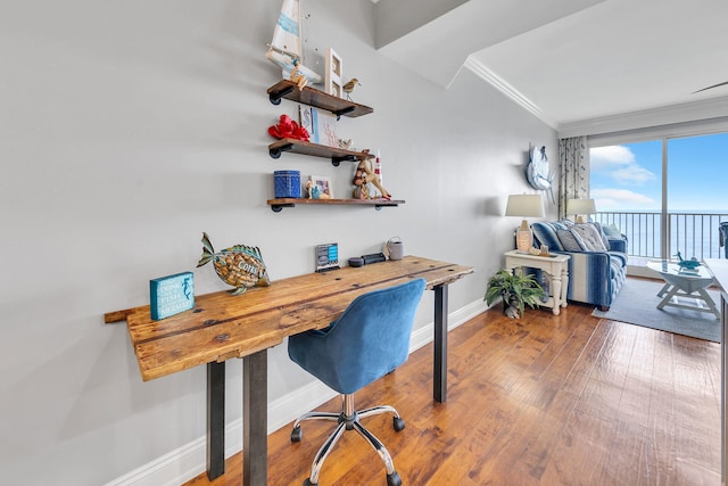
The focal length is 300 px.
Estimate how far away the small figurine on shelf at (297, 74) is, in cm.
137.5
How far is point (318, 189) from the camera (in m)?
1.594
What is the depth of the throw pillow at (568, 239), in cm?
341.5
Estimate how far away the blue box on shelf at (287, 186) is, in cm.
145.1
